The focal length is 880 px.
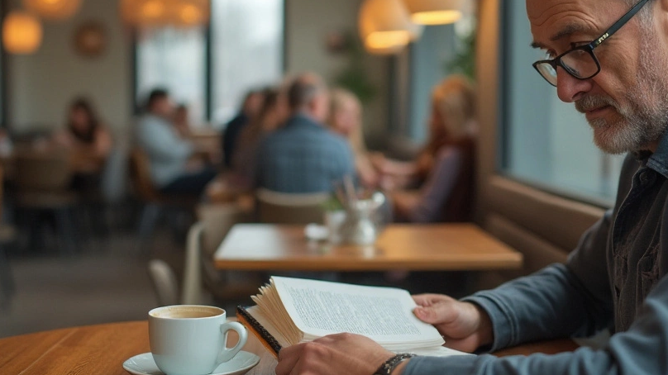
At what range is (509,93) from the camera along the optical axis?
4266mm

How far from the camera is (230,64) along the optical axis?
1171 cm

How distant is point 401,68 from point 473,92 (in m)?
4.75

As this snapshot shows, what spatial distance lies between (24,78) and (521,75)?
8992 millimetres

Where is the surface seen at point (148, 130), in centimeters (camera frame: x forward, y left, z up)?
(794, 165, 51)

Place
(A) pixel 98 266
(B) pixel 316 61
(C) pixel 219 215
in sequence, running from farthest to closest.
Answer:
(B) pixel 316 61 → (A) pixel 98 266 → (C) pixel 219 215

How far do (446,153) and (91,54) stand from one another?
8.19 metres

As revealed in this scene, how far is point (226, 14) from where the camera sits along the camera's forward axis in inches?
459

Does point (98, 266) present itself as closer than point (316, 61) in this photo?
Yes

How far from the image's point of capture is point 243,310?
4.47ft

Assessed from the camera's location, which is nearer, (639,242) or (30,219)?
(639,242)

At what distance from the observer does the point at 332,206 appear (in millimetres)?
3169

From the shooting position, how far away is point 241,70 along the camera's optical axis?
38.4 ft

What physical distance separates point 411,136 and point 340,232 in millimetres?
5775

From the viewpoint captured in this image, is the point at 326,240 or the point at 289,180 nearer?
the point at 326,240

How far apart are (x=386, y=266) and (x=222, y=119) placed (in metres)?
9.22

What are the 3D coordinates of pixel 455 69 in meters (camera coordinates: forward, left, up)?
(6.13, -0.86, 0.83)

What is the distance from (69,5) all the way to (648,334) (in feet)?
26.0

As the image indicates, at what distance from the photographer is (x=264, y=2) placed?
11667 mm

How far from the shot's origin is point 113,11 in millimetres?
11609

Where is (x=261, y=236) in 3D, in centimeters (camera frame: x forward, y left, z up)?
(322, 26, -18)

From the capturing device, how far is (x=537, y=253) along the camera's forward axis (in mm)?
3096

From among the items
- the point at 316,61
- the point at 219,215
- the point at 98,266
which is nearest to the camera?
the point at 219,215
